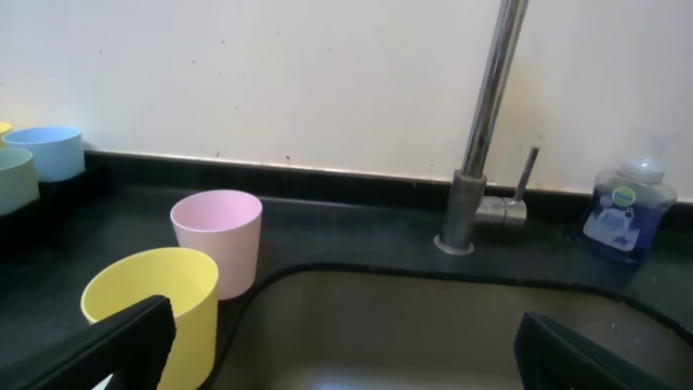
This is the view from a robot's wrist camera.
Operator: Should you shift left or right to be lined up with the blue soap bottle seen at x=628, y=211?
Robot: I'd say right.
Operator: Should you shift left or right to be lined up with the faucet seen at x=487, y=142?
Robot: I'd say right.
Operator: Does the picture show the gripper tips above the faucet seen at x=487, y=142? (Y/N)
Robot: N.
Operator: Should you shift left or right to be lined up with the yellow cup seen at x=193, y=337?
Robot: I'd say left.
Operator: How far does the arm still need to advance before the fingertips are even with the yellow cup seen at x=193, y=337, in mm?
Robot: Approximately 78 mm.
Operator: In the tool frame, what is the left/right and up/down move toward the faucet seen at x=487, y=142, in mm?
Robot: In the tool frame, pointing the fingers straight at the faucet seen at x=487, y=142 calls for a shift of 149 mm to the right and 54 mm down.
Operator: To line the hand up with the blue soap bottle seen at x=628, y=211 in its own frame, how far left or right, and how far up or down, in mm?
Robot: The gripper should go 321 mm to the right and 132 mm down.
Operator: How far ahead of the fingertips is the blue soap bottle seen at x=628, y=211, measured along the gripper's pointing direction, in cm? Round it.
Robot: I'd say 28 cm.
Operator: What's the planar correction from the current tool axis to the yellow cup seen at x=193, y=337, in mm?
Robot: The in-plane displacement from the gripper axis to the yellow cup seen at x=193, y=337 amounts to 97 mm to the left and 107 mm down.
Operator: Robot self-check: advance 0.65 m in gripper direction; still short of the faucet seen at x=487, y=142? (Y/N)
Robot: N
